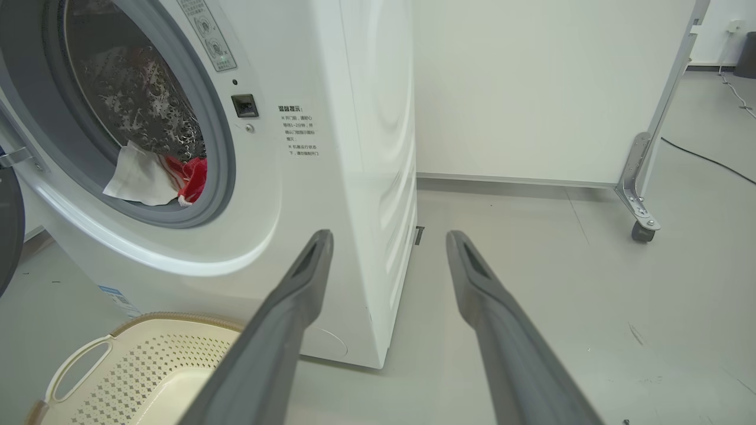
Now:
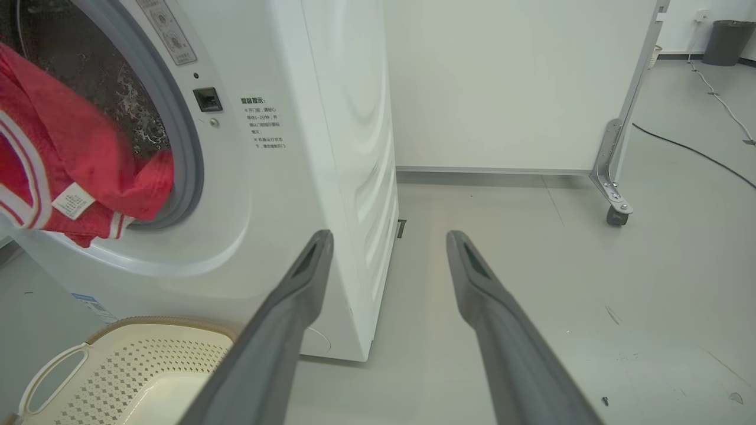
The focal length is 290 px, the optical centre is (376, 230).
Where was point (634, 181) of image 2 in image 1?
[661, 196]
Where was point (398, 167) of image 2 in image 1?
[419, 174]
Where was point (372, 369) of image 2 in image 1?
[388, 377]
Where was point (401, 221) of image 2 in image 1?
[419, 227]
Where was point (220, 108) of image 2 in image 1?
[256, 115]
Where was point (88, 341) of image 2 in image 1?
[113, 333]
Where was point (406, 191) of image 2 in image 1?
[426, 198]
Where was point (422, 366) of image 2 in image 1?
[437, 377]
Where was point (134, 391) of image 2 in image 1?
[154, 384]
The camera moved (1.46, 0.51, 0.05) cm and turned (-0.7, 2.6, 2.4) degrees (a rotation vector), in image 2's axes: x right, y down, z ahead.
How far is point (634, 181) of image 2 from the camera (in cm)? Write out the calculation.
Match in image 1: (661, 196)
Lens distortion: too large to triangulate
Estimated depth ≈ 95.1 cm
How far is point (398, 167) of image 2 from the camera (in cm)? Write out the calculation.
Match in image 1: (419, 174)
Lens distortion: small
With the camera's turn undone = (419, 174) rotated by (0.7, -2.6, -2.4) degrees = (403, 169)
Parallax in x = 403 - 398 = 5 px, too small to triangulate
Estimated depth ≈ 97.8 cm
